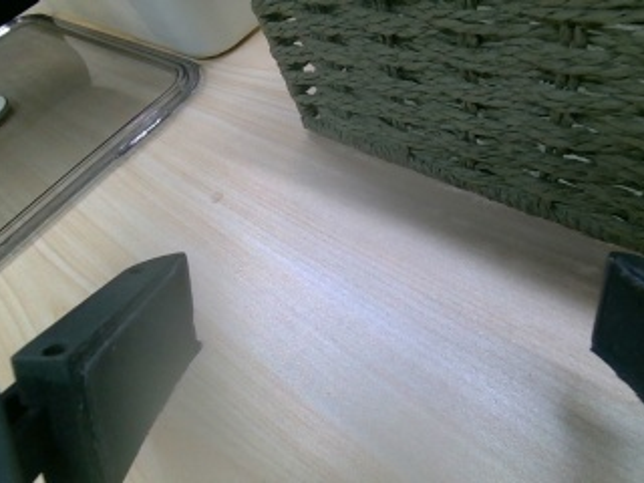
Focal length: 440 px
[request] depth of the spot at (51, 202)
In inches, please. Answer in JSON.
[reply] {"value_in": 9.4}
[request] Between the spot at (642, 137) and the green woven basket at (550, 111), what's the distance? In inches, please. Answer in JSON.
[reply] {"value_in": 0.9}
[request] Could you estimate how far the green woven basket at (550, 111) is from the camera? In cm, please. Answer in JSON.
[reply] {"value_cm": 11.2}
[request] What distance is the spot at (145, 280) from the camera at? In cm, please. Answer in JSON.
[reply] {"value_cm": 8.0}
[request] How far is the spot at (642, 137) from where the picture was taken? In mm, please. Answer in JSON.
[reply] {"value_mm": 100}
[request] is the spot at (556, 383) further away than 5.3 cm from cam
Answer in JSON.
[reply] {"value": true}
